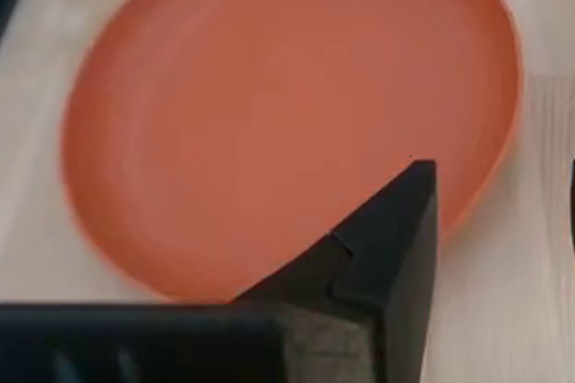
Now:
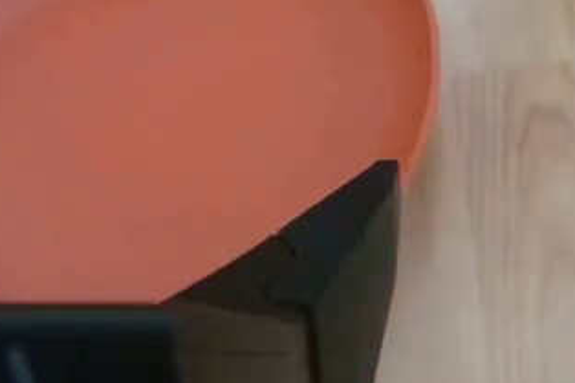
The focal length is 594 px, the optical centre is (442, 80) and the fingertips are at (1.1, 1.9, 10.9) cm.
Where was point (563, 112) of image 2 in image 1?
out of view
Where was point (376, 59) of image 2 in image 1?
[471, 66]
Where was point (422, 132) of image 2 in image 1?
[510, 127]
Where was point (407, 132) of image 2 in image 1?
[498, 132]
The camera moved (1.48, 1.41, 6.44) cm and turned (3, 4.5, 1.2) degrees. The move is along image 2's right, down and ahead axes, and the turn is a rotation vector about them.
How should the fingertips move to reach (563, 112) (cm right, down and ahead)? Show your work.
Same point in image 1: out of view, so can't triangulate
Depth ≈ 19.9 cm
Right of the camera = (x - centre x) · depth / focal length = (563 - 442) · 19.9 / 594 = 4.1 cm
Down from the camera = (y - centre y) · depth / focal length = (112 - 80) · 19.9 / 594 = 1.1 cm
Offset = (right, down, depth) - fingertips = (4.1, 1.1, 19.9) - (1.1, 1.9, 10.9) = (3.0, -0.8, 9.0) cm
Would closing now pinch that exact spot? no
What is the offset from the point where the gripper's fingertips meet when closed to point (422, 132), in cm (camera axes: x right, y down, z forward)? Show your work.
Same point in image 1: (510, 127)
Lens distortion: small
With the camera's turn undone = (510, 127) rotated by (-3, -4.5, -1.2) degrees = (465, 157)
Disparity in x = 465 - 422 = 43 px
Pixels from centre = 465 - 442 = 23 px
Depth = (focal length · move right - pixels from centre · move ahead) / disparity = (594 · 1.48 - 23 · 6.44) / 43 = (879.12 - 148.12) / 43 = 731 / 43 = 17.0 cm
Right of the camera = (x - centre x) · depth / focal length = (422 - 442) · 17.0 / 594 = -0.6 cm
Down from the camera = (y - centre y) · depth / focal length = (132 - 80) · 17.0 / 594 = 1.5 cm
Offset = (right, down, depth) - fingertips = (-0.6, 1.5, 17.0) - (1.1, 1.9, 10.9) = (-1.7, -0.4, 6.1) cm
Would closing now pinch that exact spot? no
